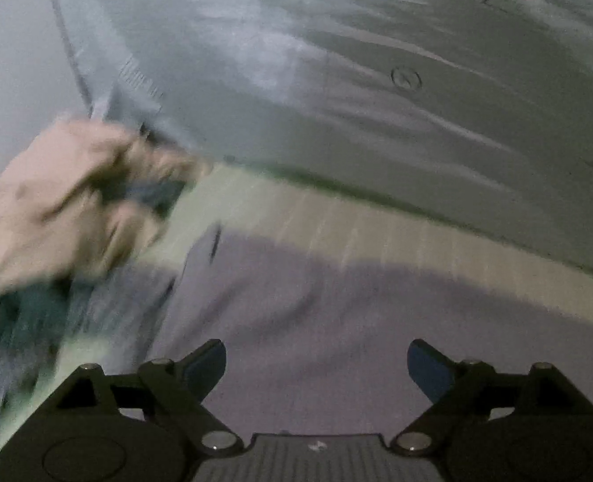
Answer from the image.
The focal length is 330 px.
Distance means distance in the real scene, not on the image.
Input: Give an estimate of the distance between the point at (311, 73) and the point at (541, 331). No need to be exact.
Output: 33cm.
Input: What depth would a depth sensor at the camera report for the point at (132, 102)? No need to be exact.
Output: 46cm.
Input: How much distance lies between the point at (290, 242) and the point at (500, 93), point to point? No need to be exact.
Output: 25cm.
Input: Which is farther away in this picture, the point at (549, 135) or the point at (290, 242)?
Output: The point at (290, 242).
